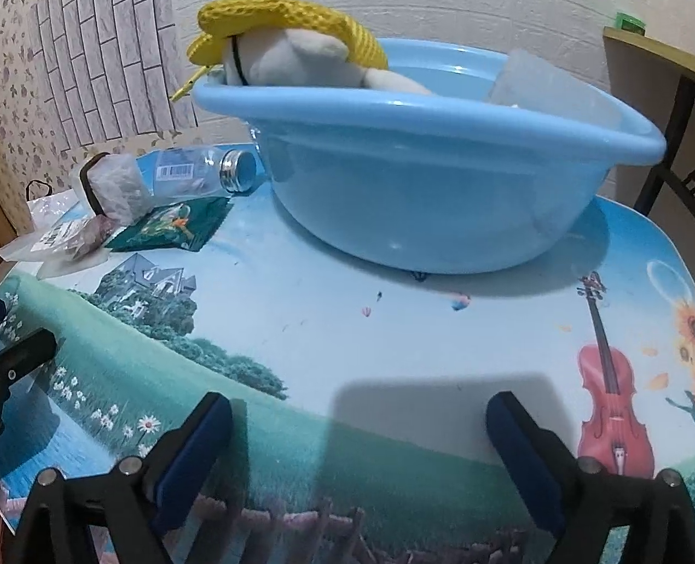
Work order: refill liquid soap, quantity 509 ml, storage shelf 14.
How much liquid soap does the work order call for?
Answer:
The work order calls for 509 ml of liquid soap.
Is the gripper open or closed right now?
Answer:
It's open.
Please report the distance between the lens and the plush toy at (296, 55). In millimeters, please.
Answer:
Estimated at 97 millimeters.
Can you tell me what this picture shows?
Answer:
A gripper is held over a table with a colourful painted-style cover, where a blue basin holds a plush toy with something yellow on it, and a clear bottle and some small packets lie to the left.
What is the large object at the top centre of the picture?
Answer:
A blue plastic basin.
